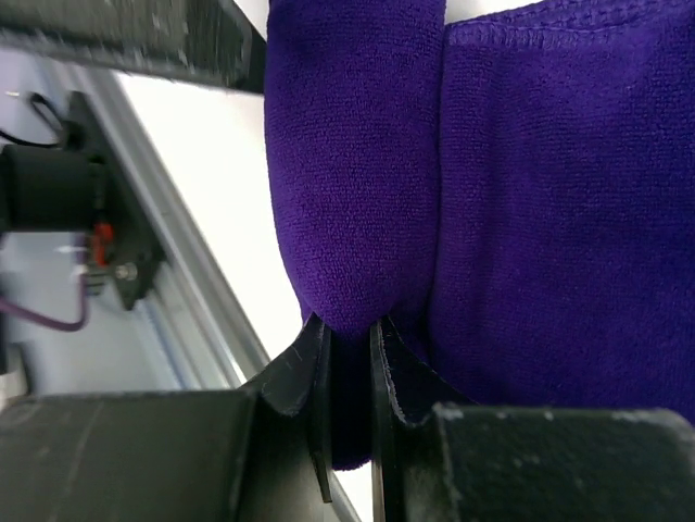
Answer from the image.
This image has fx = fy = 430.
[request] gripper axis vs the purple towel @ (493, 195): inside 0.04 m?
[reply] no
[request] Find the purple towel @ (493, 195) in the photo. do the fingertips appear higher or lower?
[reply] lower
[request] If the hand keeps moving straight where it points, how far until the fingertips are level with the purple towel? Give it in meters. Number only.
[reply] 0.023
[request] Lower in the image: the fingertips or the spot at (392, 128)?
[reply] the fingertips
